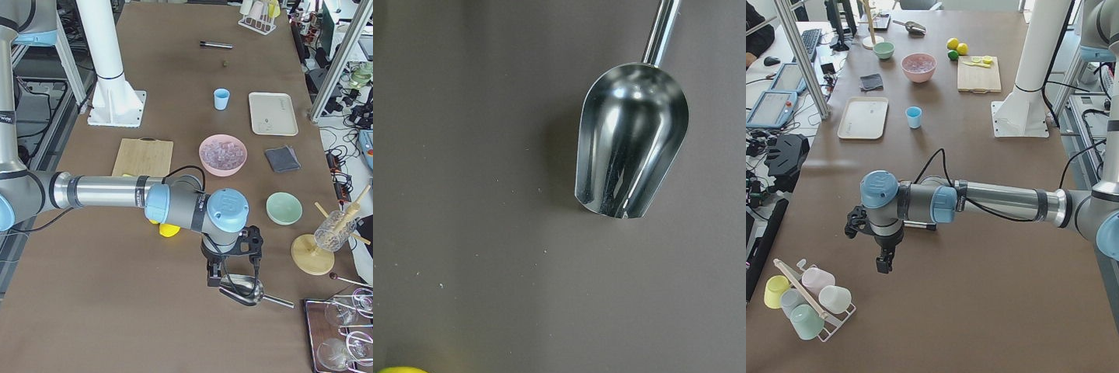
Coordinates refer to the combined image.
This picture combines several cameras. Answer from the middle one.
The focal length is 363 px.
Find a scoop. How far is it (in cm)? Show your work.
Position in the image: (631, 157)
Edges: (583, 103), (688, 112)
Apparent size = √((688 − 583)² + (112 − 103)²) = 105 px
Real size ≈ 9.6 cm
Depth = focal length × real size / apparent size = 363 × 9.6 / 105 = 33.2 cm
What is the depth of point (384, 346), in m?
0.380
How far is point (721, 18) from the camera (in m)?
0.367
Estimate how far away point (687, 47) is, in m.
0.368
